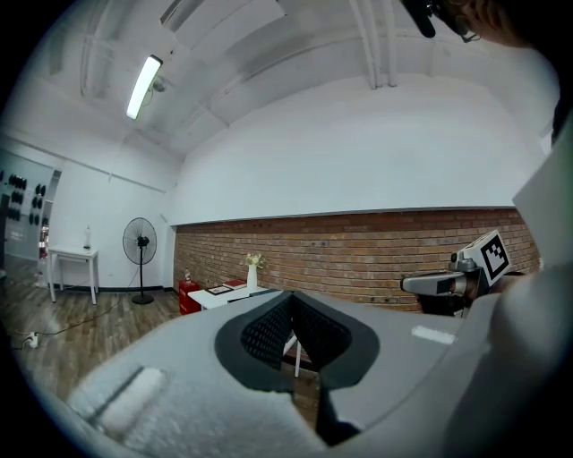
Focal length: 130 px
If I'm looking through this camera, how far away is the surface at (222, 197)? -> I'd estimate 156.5 centimeters.
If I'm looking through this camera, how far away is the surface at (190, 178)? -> I'd estimate 222.2 centimeters.
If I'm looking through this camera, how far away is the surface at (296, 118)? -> I'd estimate 124.4 centimeters.
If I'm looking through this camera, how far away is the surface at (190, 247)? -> I'd estimate 206.1 centimeters.
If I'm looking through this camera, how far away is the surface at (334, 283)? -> I'd estimate 98.0 centimeters.
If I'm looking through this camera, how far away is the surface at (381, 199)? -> I'd estimate 79.2 centimeters.
